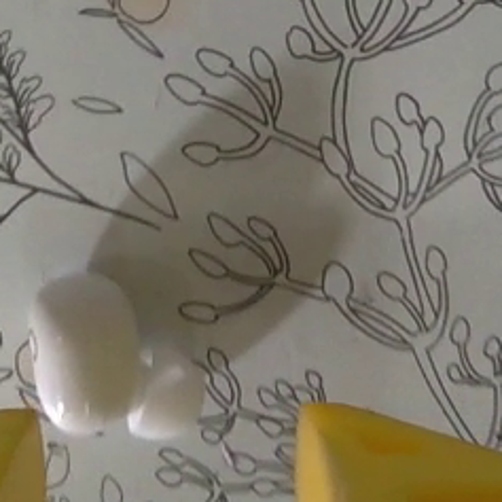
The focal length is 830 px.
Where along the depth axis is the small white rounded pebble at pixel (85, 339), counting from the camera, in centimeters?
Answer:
Approx. 11.4cm
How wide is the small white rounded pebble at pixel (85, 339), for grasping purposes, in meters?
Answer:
Approx. 0.015m
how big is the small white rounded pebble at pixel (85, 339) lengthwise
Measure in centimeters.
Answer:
Approx. 2.2cm
